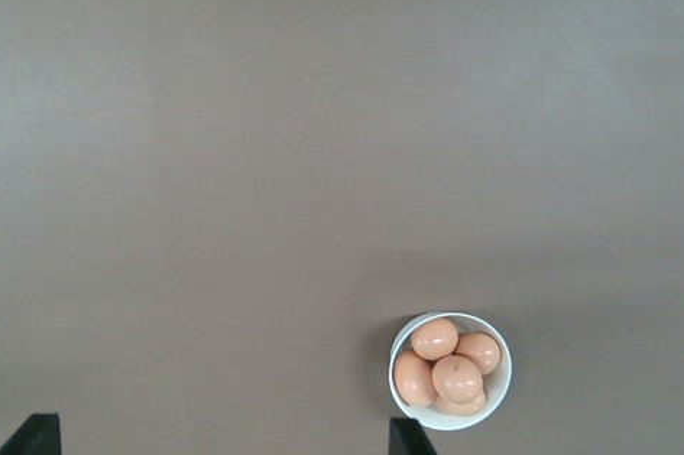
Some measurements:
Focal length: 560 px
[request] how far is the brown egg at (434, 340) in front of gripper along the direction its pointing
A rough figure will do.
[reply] Around 14 in.
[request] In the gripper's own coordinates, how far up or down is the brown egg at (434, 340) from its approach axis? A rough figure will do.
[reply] Down by 4 in.
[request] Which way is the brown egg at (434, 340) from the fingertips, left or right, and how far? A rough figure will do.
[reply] Right by 7 in.
